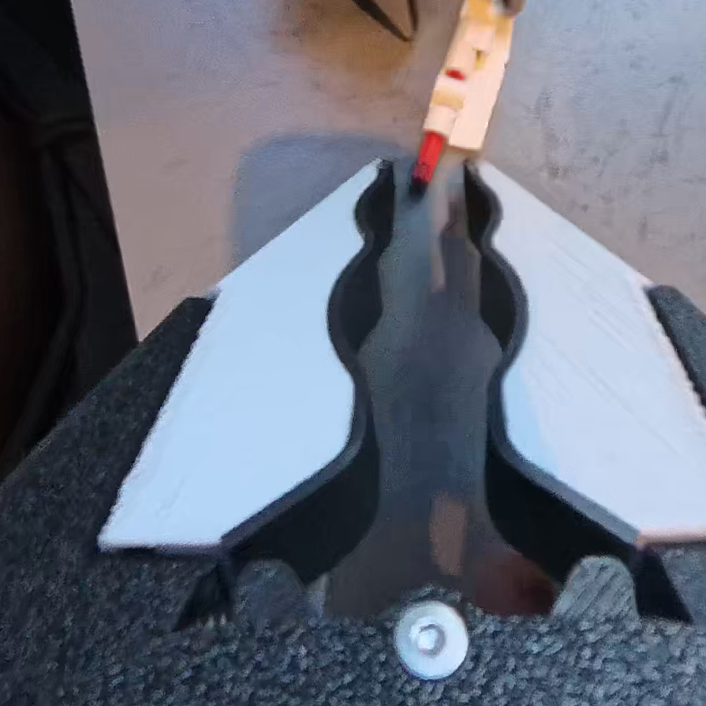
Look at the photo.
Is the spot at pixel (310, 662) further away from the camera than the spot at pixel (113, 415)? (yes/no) No.
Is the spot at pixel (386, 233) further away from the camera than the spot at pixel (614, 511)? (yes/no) Yes.
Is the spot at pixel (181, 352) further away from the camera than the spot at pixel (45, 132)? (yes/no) No.
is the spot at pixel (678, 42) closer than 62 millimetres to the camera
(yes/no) No.
